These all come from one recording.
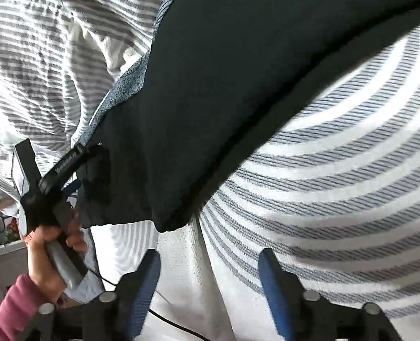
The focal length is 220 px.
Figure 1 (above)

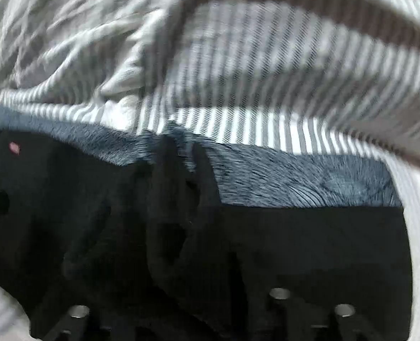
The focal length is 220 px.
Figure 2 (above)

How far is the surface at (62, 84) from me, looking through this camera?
approx. 240 mm
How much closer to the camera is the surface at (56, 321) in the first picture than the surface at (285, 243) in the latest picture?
88 mm
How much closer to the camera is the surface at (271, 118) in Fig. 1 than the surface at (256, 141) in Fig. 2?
109 mm
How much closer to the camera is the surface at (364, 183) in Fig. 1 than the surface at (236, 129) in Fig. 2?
156 mm
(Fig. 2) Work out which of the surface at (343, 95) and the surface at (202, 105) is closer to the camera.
the surface at (343, 95)
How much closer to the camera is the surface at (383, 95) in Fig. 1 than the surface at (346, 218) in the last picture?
76 mm
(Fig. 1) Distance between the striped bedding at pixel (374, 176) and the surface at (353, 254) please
approx. 43 mm
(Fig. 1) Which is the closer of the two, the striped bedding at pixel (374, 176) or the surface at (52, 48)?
the striped bedding at pixel (374, 176)
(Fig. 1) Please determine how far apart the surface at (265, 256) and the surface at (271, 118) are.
approx. 80 mm
